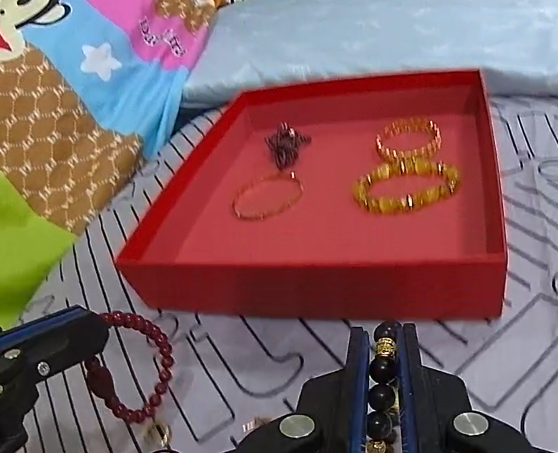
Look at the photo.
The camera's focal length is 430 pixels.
**I want to know how far point (174,449) is from the camera.**
About 21.9 centimeters

**I want to know how far point (224,217) is from the camera.**
About 35.9 centimeters

**I want to know how far point (349,146) is from the camera.**
About 38.2 centimeters

**I want to know how far point (446,236) is from the camera.**
About 26.8 centimeters

**I want to know how far point (311,150) is from the camera.**
About 39.5 centimeters

